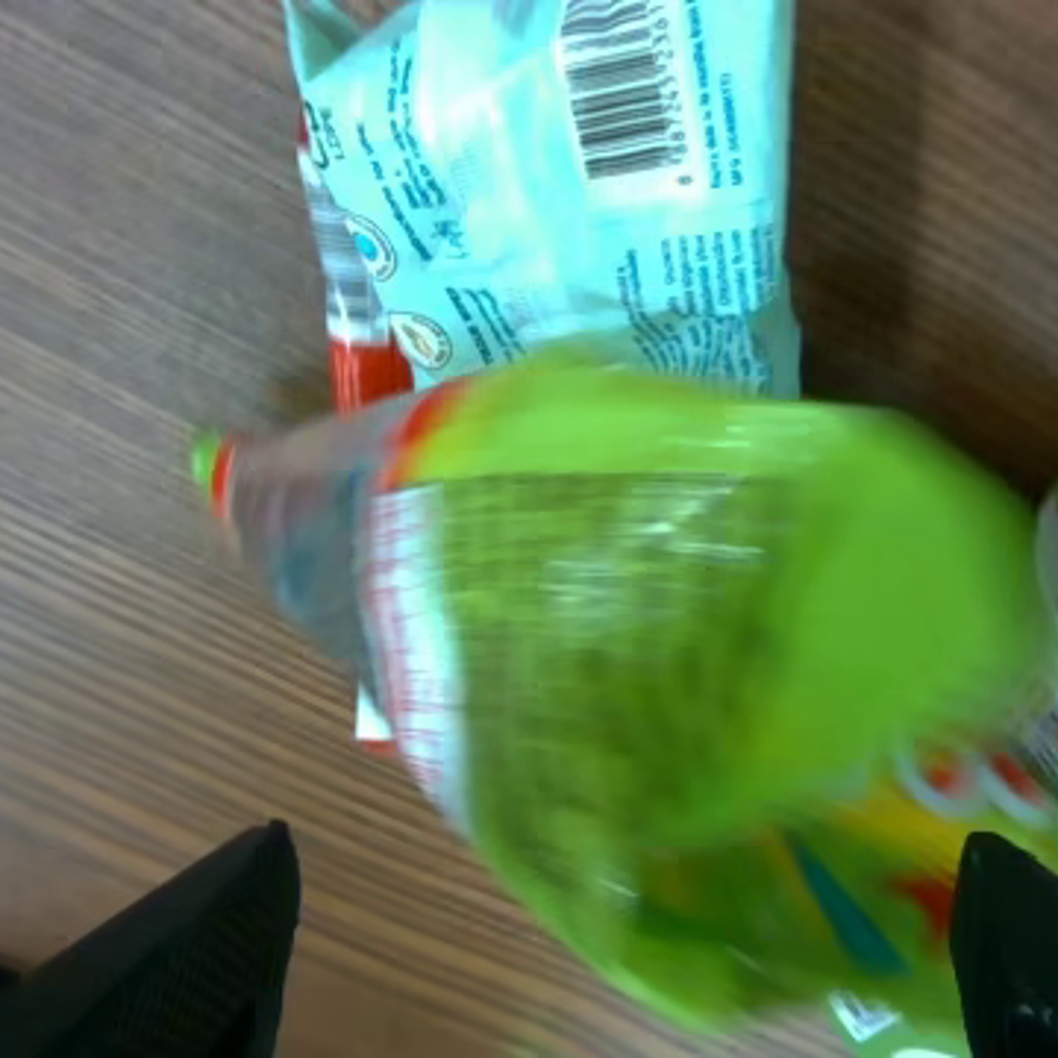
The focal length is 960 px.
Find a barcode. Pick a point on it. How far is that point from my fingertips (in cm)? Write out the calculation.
Where the fingertips would meet: pixel (621, 876), depth: about 9.5 cm
Barcode: pixel (648, 136), depth: about 12.4 cm
Forward = object depth - fingertip depth = 12.4 - 9.5 = 2.9 cm
Right of the fingertips: about 0.3 cm
Down from the fingertips: about -8.6 cm
Straight-line distance = sqrt(forward^2 + right^2 + down^2) = sqrt(2.9^2 + 0.3^2 + (-8.6)^2) = 9.1 cm
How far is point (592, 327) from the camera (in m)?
0.142
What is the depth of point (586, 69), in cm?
12.0
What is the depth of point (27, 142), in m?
0.182
